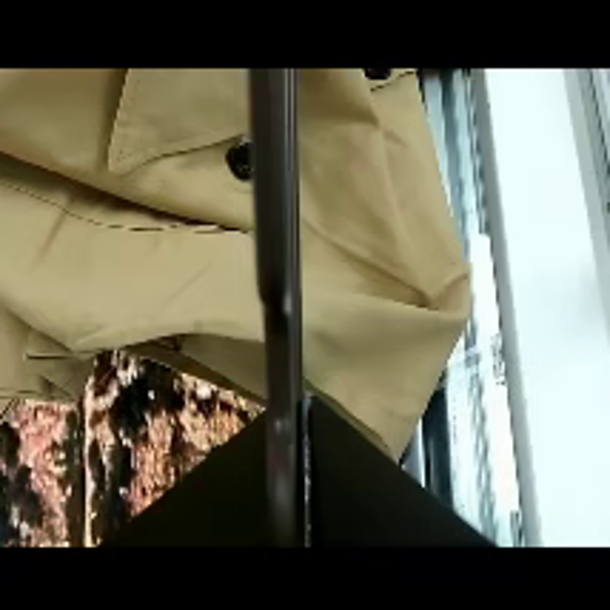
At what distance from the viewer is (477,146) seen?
43.7 centimetres

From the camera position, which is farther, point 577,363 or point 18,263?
point 577,363

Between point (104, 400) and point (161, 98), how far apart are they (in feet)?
0.469

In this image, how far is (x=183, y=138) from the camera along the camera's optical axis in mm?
316

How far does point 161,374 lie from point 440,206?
168 millimetres

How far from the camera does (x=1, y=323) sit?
0.294 meters

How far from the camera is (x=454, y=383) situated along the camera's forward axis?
14.91 inches

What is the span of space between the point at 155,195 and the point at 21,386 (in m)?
0.103

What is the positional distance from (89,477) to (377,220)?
183 mm

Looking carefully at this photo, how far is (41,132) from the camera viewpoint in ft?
0.959

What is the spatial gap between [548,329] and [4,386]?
0.969 feet

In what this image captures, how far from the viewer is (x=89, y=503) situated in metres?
0.306

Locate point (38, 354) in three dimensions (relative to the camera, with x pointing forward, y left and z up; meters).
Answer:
(0.286, 0.113, -0.021)

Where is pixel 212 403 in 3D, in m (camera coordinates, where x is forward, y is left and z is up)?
(0.334, 0.045, -0.048)

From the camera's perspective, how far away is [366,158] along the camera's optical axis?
1.134 ft

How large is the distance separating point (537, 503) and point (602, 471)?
0.045 metres

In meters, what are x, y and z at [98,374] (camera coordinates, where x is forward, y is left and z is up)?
(0.326, 0.100, -0.034)

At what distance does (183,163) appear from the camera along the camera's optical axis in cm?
31.8

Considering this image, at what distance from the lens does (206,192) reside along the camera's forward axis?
0.315 metres
